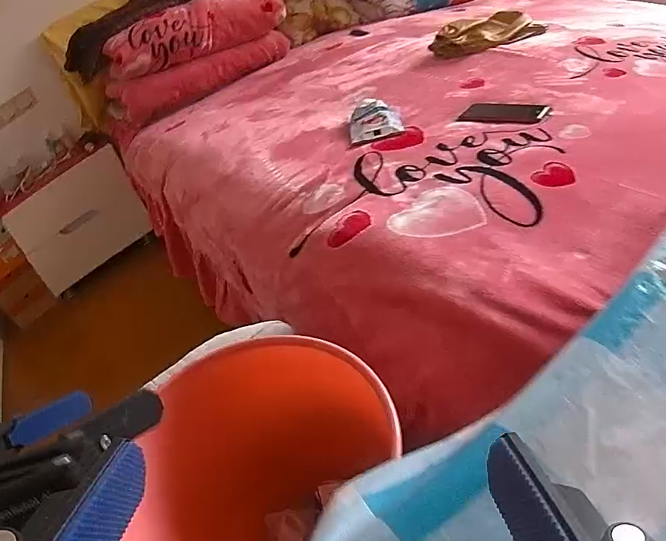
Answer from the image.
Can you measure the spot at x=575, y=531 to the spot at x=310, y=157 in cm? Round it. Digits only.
70
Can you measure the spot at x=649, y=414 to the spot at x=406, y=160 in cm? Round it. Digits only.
52
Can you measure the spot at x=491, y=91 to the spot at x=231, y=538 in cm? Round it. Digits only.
78
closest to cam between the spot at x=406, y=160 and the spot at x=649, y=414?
spot at x=649, y=414
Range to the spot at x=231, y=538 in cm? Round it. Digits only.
39
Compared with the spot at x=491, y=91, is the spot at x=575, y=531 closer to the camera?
Yes
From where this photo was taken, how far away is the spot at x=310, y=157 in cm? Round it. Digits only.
73
